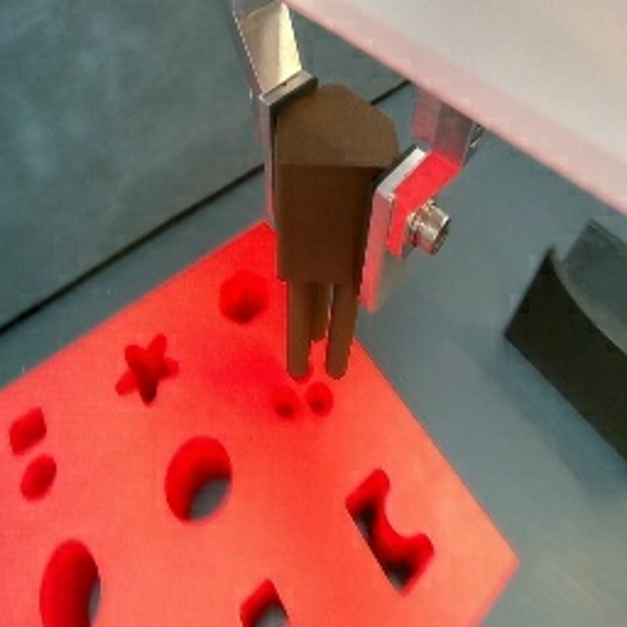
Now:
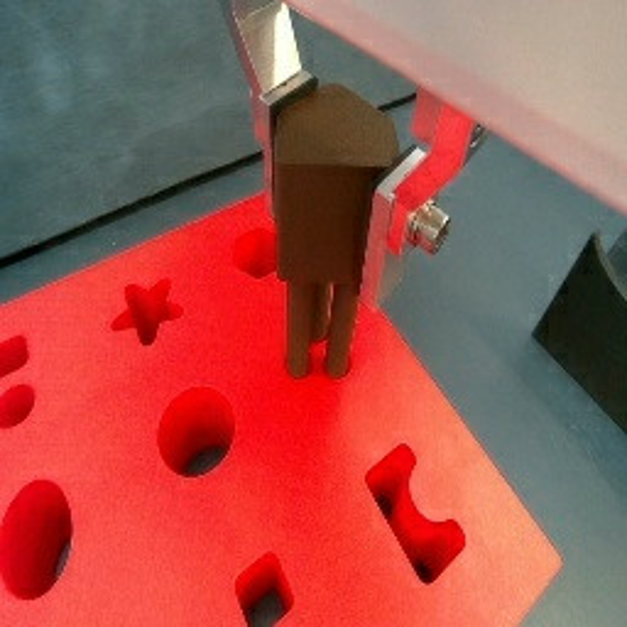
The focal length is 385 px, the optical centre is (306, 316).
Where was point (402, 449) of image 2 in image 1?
[378, 473]
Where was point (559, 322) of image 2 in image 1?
[524, 322]
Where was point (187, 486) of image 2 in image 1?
[193, 530]
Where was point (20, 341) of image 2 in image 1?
[37, 414]
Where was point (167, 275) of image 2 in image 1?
[162, 331]
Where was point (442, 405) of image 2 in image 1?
[412, 427]
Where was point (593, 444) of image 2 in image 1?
[556, 432]
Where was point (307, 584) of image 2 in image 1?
[300, 604]
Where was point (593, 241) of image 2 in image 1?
[550, 255]
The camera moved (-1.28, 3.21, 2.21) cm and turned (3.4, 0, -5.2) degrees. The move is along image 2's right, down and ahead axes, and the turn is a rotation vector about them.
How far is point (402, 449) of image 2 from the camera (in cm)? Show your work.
Same point in image 1: (378, 473)
Lens distortion: small, but non-square pixels can throw off triangulation
Estimated depth ≈ 18.3 cm
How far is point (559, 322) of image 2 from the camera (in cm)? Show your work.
Same point in image 1: (524, 322)
Lens distortion: small
Corrected for the turn = (524, 322) rotated by (-3.4, 0, 5.2) degrees = (522, 365)
Disparity in y = 365 - 322 = 43 px
Pixels from centre = 365 - 316 = 49 px
Depth = (focal length · move down - pixels from centre · move ahead) / disparity = (385 · 3.21 - 49 · 2.21) / 43 = (1235.85 - 108.29) / 43 = 1127.56 / 43 = 26.2 cm
